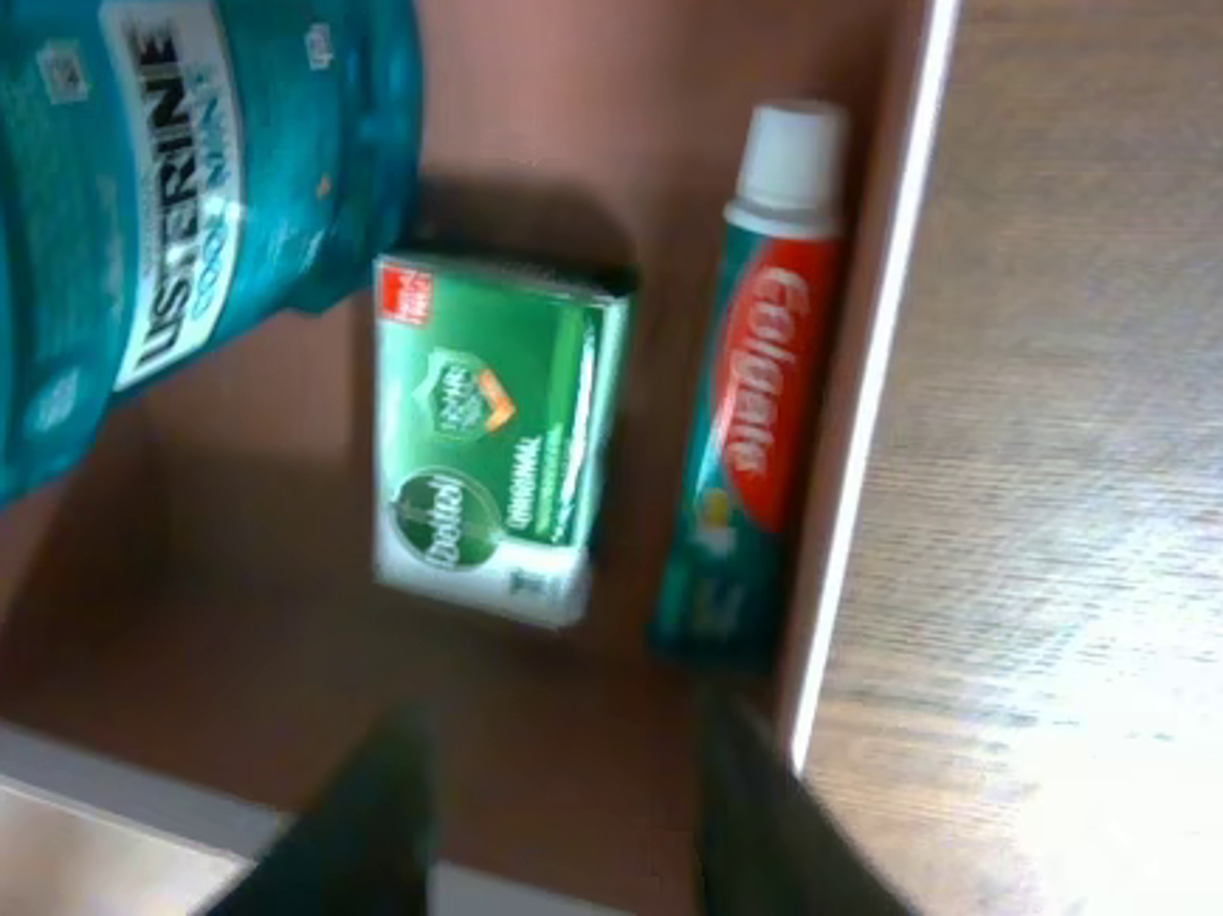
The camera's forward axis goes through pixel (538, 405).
Can you work out the 3D position of the green packet relative to the camera? Please use x right, y down, z forward and give the numbers in cm.
(-0.8, -1.7, 19.8)
Camera-frame coordinates of the teal Listerine mouthwash bottle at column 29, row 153 (x right, y down, z forward), in cm?
(-5.9, -2.9, 10.5)
